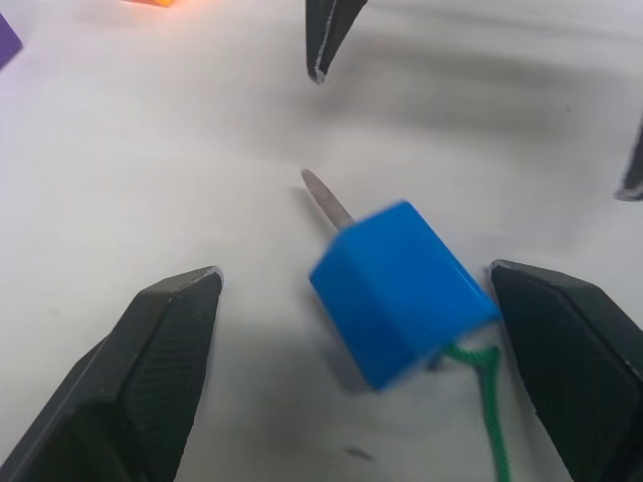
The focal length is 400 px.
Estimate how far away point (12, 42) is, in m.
0.150
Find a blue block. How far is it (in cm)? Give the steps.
Pixel: (398, 295)
Endpoints: (358, 223), (436, 351)
Apparent size = sqrt((436 - 358)^2 + (351 - 223)^2) = 150 px
Physical size ≈ 3.2 cm
Distance = focal length * physical size / apparent size = 400 * 3.2 / 150 = 8.5 cm
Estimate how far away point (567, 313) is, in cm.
7.0
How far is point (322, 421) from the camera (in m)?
0.088
